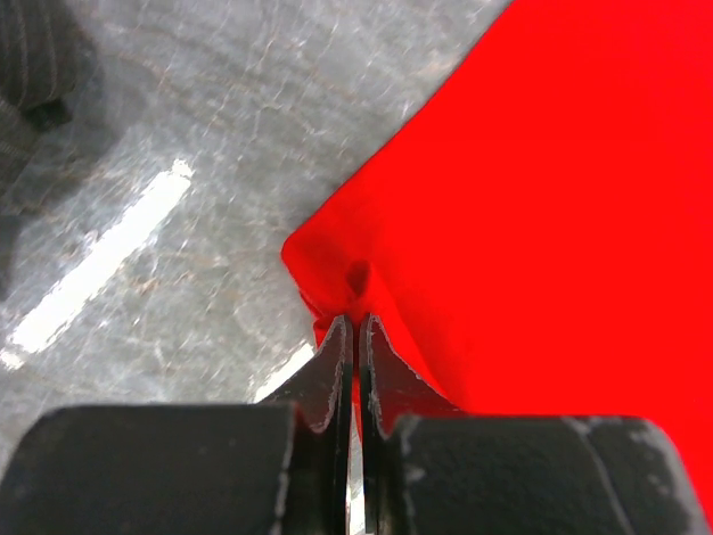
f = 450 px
From the camera's point of view, how much farther is the point at <638, 159> than the point at <580, 496> in centimetres? Return JSON. -> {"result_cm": 21.9}
From the camera's point of view, how much farther is the point at <469, 261> than the point at <90, 197> in centimetres? Return JSON. -> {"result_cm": 3.7}
What distance is the point at <375, 247> from the camera at in centimetres? Return JSON. -> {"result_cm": 23.0}
How far away from the viewer does the point at <396, 70> sit in centimetres? Return JSON. -> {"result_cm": 22.8}
Looking at this photo, what's the depth of the point at <180, 240> in centimetres? Return JSON. -> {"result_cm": 21.5}
